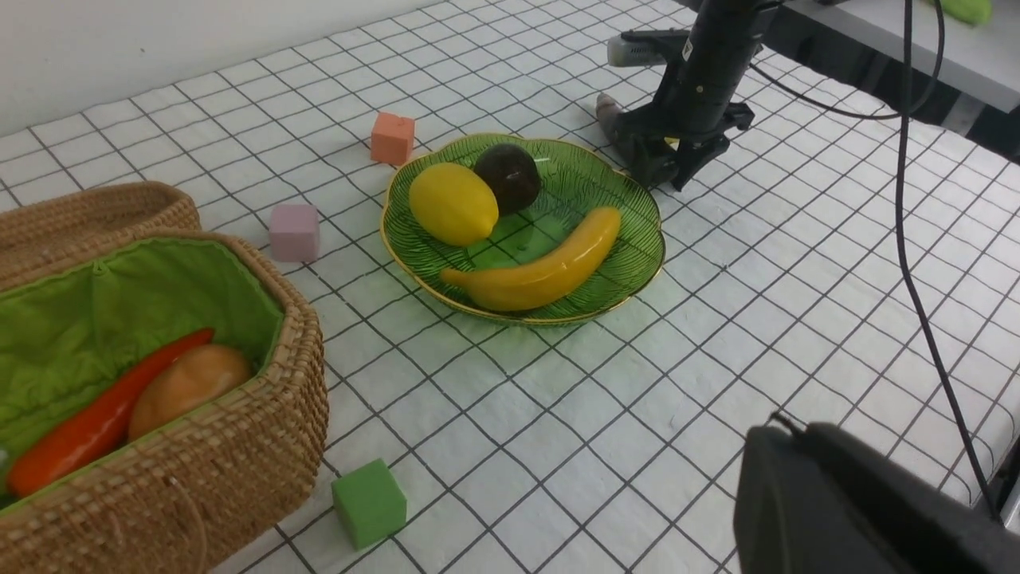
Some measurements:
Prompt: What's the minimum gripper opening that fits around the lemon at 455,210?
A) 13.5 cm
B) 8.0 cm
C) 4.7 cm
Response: B) 8.0 cm

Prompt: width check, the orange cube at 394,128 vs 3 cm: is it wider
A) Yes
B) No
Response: A) Yes

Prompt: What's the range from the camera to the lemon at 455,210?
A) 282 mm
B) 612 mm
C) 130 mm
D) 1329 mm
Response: B) 612 mm

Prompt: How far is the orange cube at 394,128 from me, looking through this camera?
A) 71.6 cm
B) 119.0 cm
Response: A) 71.6 cm

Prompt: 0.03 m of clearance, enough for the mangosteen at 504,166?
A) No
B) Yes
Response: A) No

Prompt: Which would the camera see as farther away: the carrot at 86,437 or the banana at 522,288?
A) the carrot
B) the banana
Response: B) the banana

